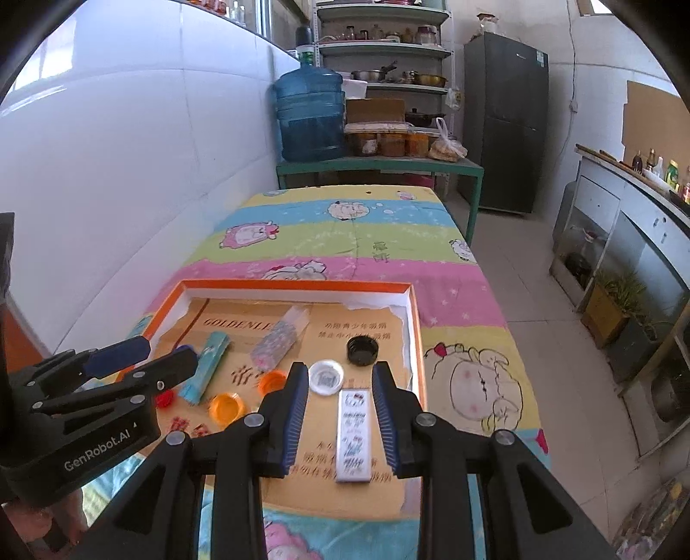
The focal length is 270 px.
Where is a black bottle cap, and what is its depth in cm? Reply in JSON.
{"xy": [362, 349], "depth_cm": 25.4}
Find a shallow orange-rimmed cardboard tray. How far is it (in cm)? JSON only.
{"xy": [238, 308], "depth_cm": 31.6}
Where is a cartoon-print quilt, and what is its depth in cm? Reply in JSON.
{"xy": [343, 232], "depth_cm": 45.6}
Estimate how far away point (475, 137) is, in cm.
151.4
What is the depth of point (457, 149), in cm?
85.5
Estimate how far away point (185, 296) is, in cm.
32.3
